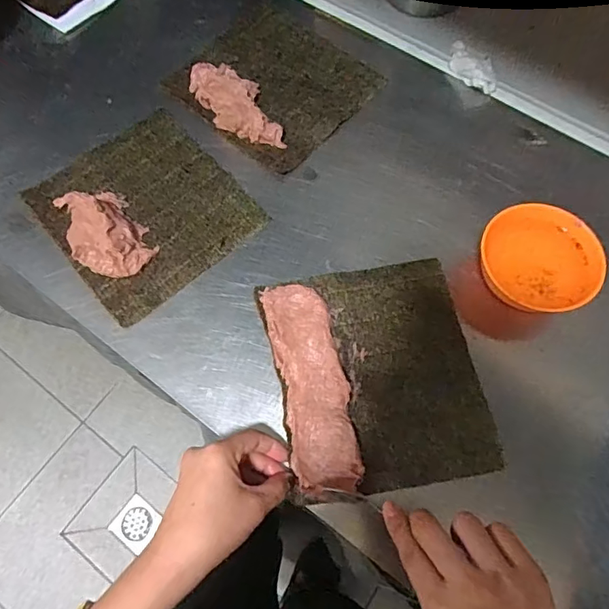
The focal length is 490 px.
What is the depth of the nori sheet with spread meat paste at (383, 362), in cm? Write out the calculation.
Endpoints: (357, 270), (432, 484)
Physical size ≈ 20.6 cm
Size in pixels = √((432 − 357)² + (484 − 270)²) = 227 px
Distance = focal length × physical size / size in pixels = 490 × 20.6 / 227 = 44.5 cm
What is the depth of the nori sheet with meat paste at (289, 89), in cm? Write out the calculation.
Endpoints: (216, 38), (335, 132)
Physical size ≈ 17.7 cm
Size in pixels = √((335 − 216)² + (132 − 38)²) = 152 px
Distance = focal length × physical size / size in pixels = 490 × 17.7 / 152 = 57.1 cm
